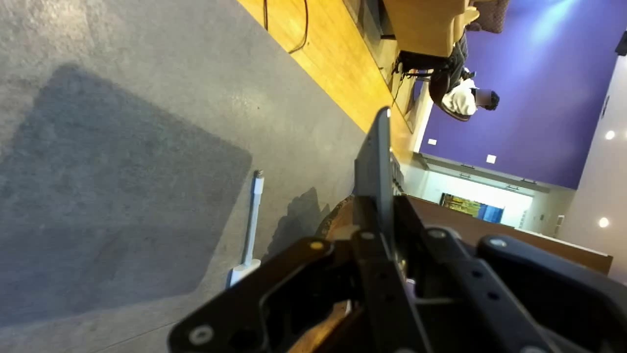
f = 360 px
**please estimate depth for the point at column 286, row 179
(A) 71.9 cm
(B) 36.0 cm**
(B)

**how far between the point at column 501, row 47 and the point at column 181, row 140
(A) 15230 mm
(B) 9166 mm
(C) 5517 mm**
(C)

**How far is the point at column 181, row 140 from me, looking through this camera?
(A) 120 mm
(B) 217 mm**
(B)

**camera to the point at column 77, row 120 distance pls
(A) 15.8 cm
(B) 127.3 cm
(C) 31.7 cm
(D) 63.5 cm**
(A)

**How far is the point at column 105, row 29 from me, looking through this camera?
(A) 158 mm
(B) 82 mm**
(A)

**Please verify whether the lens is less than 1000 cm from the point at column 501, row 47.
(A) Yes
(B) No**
(A)

